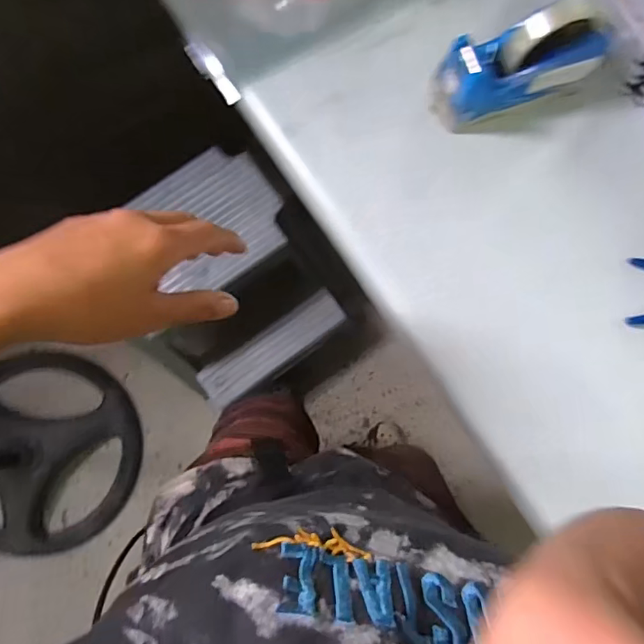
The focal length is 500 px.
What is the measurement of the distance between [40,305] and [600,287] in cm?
48.7

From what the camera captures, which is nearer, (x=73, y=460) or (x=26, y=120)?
(x=26, y=120)

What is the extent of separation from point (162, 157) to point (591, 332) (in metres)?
0.943

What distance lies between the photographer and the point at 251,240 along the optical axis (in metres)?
0.940

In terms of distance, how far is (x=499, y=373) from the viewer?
1.620 feet

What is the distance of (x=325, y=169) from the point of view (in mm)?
518

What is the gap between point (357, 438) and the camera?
1296 millimetres

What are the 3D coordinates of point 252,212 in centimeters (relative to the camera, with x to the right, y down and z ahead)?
(-12.5, -20.6, 93.8)

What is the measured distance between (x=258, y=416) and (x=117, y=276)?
1.420 feet

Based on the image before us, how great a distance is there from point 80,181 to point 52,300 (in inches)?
35.84

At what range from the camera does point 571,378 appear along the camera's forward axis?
1.592ft

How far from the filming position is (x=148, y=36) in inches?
38.19

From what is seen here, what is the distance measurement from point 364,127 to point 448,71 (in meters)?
0.100

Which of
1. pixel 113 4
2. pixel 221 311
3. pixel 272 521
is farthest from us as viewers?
pixel 113 4

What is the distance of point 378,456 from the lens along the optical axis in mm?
607

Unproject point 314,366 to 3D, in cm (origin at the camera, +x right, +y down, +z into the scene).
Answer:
(-1.4, 11.3, 128.4)

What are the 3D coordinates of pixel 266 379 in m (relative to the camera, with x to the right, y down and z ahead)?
(-0.119, 0.128, 1.133)

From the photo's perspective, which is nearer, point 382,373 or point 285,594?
point 285,594

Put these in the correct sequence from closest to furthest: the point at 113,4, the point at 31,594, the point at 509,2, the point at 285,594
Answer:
the point at 285,594
the point at 509,2
the point at 113,4
the point at 31,594

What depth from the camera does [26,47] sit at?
2.927 feet

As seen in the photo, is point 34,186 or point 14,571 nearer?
point 34,186

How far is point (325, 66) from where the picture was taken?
0.528m

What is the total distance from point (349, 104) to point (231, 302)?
12.23 inches
